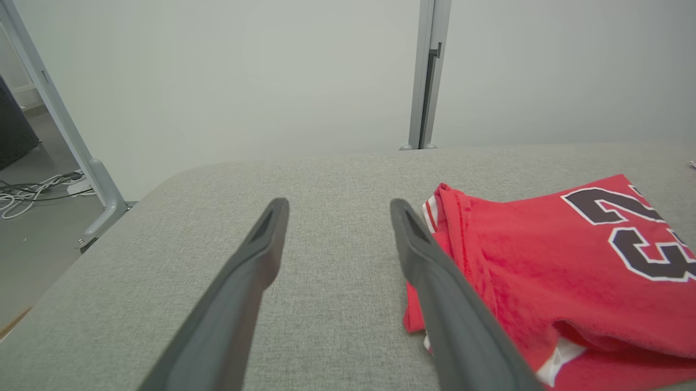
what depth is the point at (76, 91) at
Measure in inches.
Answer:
28 in
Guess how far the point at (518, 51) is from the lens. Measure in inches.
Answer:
25 in
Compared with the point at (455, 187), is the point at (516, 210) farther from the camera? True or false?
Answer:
False
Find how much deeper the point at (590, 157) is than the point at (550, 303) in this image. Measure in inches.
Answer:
9 in
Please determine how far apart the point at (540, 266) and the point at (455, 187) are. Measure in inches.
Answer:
6 in
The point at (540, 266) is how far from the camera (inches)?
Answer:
7 in
